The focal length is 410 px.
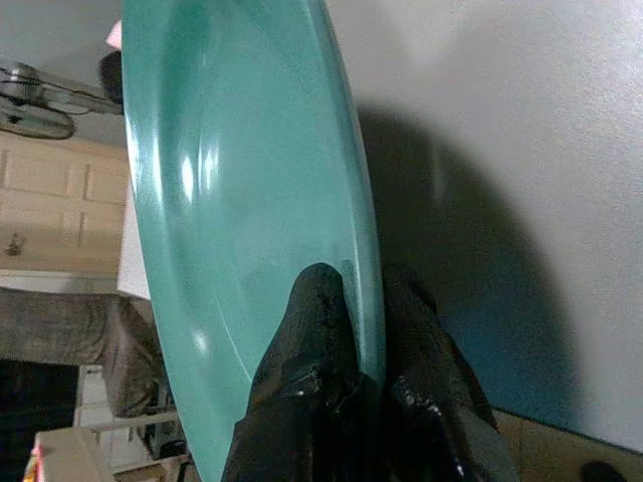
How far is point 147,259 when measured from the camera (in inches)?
8.89

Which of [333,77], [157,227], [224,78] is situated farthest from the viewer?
[157,227]

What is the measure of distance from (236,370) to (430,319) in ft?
0.458

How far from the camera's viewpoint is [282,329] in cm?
7.3

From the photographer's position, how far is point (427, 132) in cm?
14.5

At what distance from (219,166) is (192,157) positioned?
1.09 inches

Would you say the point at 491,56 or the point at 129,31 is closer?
the point at 491,56

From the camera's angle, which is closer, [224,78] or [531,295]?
[531,295]

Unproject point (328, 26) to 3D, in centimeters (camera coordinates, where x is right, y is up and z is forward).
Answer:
(0.1, 3.3, 6.3)

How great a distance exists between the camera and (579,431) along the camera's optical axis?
0.326ft

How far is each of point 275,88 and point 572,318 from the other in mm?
103

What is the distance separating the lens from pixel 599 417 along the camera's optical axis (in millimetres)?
97

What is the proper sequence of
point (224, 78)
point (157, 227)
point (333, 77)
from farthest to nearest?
1. point (157, 227)
2. point (224, 78)
3. point (333, 77)

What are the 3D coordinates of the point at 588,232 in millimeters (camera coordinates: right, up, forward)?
(66, 1, 101)

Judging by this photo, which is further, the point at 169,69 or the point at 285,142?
the point at 169,69

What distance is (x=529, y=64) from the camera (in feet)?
0.372

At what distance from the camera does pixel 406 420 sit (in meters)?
0.061

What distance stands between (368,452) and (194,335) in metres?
0.169

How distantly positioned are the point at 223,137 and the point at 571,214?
129 millimetres

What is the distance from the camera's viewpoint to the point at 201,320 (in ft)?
0.696

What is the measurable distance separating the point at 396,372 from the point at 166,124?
0.593 feet

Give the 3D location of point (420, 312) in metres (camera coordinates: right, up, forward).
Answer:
(0.017, -0.013, 0.072)

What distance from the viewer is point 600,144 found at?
0.099 meters
